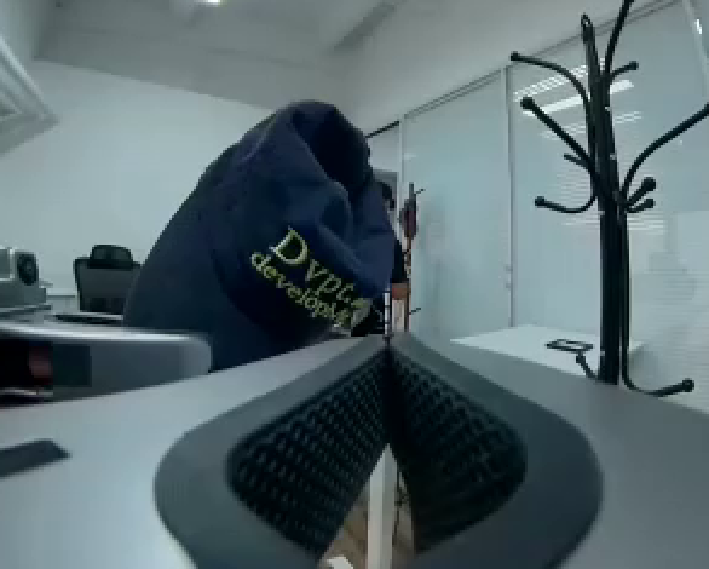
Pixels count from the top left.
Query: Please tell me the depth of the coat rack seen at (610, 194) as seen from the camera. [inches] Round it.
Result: 19
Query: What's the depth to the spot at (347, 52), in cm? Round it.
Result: 323
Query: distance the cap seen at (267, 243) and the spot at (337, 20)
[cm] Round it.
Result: 333
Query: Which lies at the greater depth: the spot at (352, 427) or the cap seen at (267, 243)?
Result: cap seen at (267, 243)
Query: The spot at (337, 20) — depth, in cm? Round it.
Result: 263
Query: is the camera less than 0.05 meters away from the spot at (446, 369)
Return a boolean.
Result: false
